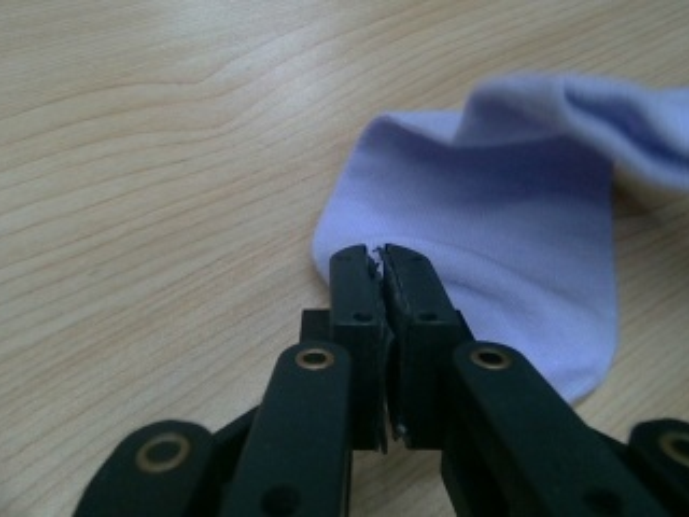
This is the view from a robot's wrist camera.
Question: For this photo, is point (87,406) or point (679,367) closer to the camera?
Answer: The nearer one is point (87,406).

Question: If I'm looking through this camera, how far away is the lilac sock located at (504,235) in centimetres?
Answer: That's 12.2 cm.

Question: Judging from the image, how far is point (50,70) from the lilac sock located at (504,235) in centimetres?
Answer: Approximately 16.0 cm.

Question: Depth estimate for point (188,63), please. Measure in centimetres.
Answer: Its depth is about 16.6 cm.

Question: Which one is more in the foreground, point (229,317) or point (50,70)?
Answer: Point (229,317) is closer to the camera.

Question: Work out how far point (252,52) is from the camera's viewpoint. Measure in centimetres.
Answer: Its depth is about 17.2 cm.

